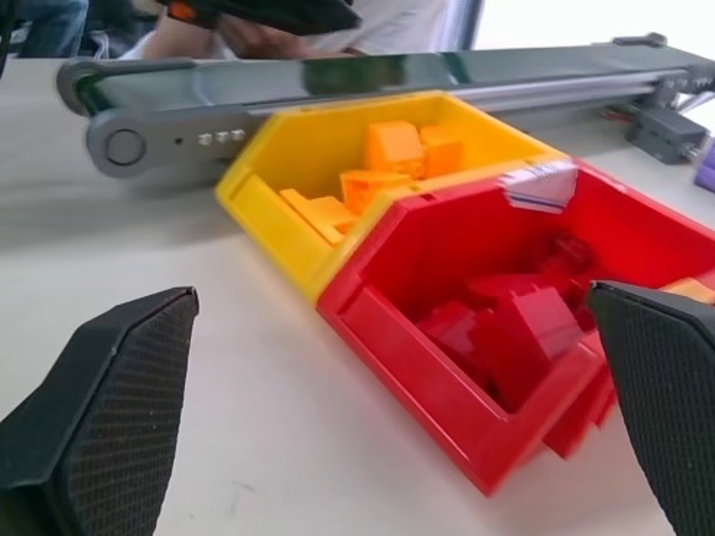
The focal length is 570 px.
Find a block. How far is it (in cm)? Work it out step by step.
Location: (393, 142)
Edges: (366, 150), (423, 150)
Size in the image = 423 - 366 = 57 px
Physical size ≈ 3.9 cm
Distance = focal length × physical size / size in the image = 570 × 3.9 / 57 = 39.0 cm
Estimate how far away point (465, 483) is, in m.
0.228
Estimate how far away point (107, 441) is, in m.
0.066
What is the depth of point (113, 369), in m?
0.069
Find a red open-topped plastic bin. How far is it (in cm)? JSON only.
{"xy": [499, 425], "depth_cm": 20.9}
